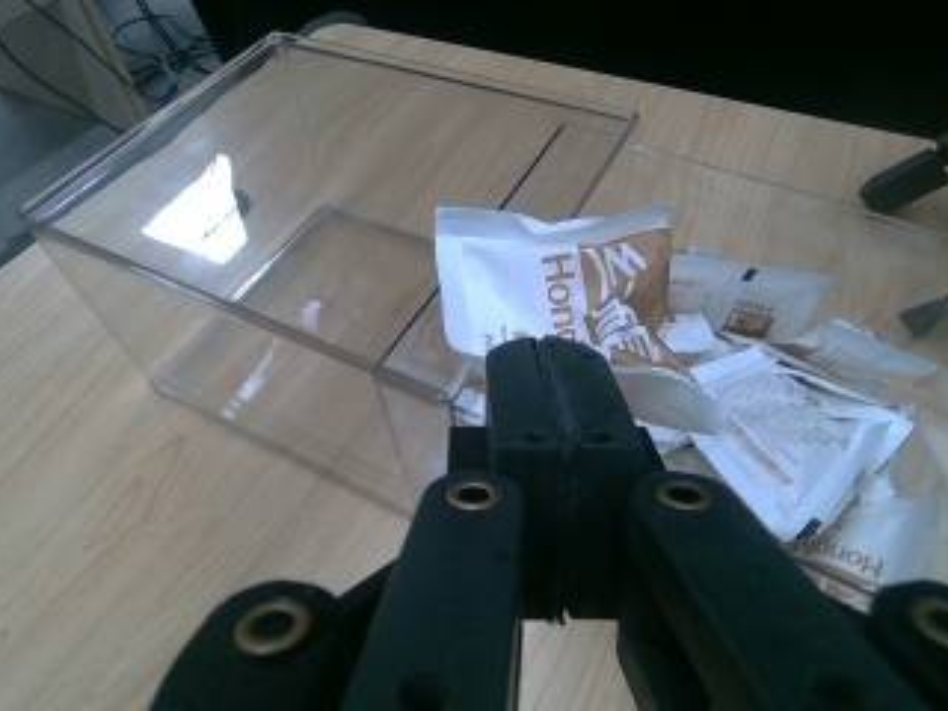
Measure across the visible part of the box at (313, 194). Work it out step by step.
Actual span ≈ 18.4 cm
Endpoints: (195, 406), (389, 60)
Span in the image = sqrt((389 - 195)^2 + (406 - 60)^2) = 397 px
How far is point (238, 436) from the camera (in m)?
0.302
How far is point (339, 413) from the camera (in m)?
0.233
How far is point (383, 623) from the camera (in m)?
0.054
